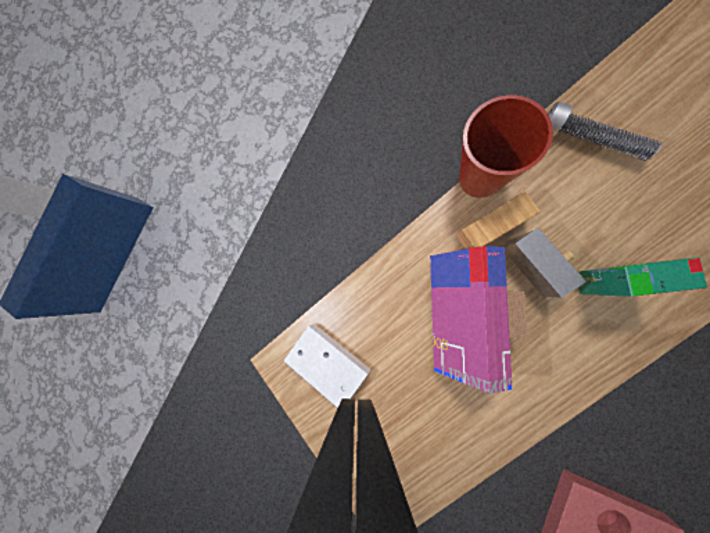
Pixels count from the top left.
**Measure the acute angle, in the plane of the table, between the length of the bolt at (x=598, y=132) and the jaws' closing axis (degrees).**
approx. 26°

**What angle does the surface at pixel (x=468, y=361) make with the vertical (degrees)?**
approx. 33°

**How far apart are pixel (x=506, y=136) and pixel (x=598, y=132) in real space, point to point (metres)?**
approx. 0.10 meters

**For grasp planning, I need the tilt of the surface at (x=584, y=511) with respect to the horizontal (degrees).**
approx. 0°

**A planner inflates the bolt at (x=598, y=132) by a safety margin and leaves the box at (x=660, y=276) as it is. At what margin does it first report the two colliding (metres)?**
approx. 0.10 meters

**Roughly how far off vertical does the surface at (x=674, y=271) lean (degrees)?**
approx. 90°

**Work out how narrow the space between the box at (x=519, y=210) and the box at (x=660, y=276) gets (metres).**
approx. 0.07 meters

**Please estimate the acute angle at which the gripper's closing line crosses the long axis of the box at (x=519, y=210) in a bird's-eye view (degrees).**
approx. 33°

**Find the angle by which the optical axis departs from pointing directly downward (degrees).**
approx. 12°

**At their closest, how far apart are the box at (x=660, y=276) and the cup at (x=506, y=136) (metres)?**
approx. 0.11 meters

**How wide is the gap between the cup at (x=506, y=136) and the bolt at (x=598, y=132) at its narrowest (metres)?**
approx. 0.05 meters

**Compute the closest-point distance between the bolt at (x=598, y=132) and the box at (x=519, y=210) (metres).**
approx. 0.08 meters

